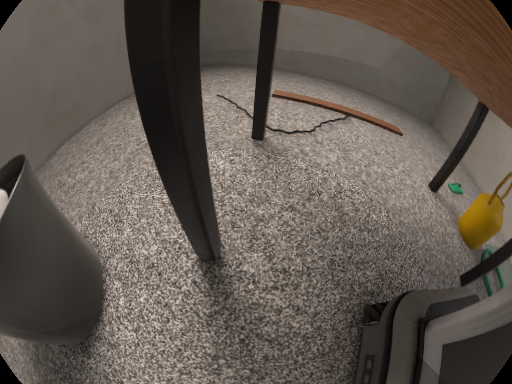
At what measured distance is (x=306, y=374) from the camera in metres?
0.309

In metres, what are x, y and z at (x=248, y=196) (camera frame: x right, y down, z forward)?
(-0.030, 0.018, 0.722)

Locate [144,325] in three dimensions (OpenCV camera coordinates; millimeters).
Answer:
(-326, 391, 362)

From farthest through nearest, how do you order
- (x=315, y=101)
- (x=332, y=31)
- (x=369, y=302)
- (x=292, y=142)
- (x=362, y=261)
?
1. (x=332, y=31)
2. (x=315, y=101)
3. (x=292, y=142)
4. (x=362, y=261)
5. (x=369, y=302)

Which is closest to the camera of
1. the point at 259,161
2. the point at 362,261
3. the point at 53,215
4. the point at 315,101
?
the point at 53,215

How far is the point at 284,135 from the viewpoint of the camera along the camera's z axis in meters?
1.062

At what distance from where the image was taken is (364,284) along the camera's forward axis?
49.6 cm

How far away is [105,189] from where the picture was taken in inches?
26.66

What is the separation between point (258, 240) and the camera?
0.598 metres

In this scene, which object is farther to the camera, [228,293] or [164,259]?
[164,259]

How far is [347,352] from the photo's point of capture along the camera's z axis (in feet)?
1.130

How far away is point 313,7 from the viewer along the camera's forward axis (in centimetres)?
44.9

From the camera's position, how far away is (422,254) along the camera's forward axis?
56.2cm

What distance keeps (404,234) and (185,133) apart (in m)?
0.929

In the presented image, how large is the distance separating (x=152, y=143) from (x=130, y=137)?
1.063 metres

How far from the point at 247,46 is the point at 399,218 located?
3203 millimetres

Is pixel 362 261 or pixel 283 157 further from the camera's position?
pixel 283 157

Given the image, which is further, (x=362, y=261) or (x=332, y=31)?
(x=332, y=31)

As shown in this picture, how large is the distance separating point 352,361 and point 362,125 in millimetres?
1654

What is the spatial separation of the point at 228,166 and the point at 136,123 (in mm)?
916

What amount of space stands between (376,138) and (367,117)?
0.372 metres

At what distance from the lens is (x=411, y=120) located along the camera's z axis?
78.93 inches

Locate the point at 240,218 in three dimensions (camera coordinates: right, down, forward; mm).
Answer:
(-56, 95, 651)
